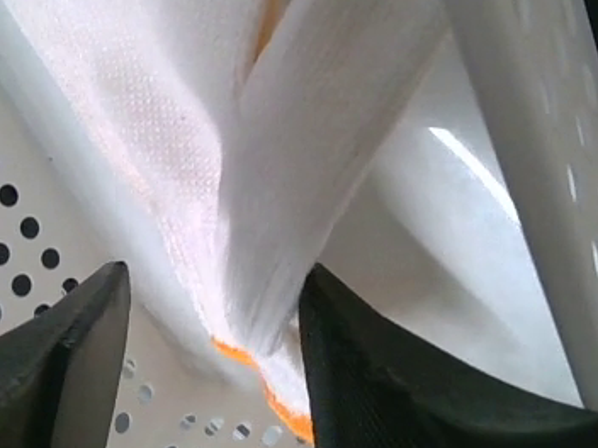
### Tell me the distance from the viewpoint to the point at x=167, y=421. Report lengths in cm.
28.5 cm.

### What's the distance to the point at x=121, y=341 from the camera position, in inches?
5.2 in.

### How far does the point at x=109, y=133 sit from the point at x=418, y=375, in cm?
14.1 cm.

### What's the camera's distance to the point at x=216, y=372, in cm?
28.9 cm.

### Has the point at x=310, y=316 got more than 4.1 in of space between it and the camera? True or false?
True.

